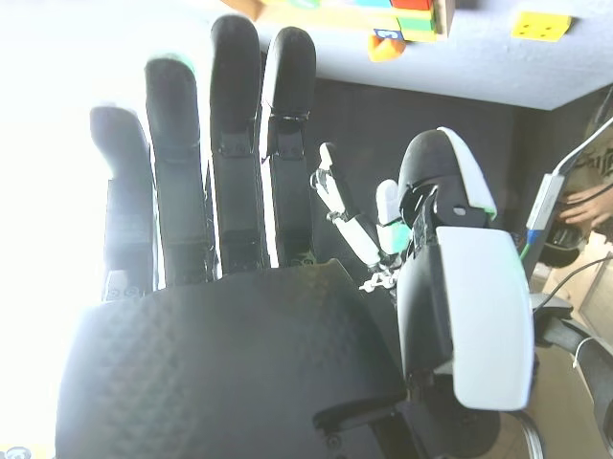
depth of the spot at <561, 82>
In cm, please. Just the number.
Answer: 41.0
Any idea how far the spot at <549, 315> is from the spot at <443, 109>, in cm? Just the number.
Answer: 59.2
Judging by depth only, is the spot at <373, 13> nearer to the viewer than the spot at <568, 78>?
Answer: Yes.
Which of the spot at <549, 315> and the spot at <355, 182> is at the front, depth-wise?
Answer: spot at <549, 315>
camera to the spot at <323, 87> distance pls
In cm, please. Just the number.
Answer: 78.3
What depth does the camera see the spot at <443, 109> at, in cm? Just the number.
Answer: 82.1
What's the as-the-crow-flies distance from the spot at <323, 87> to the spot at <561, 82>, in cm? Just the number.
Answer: 52.5
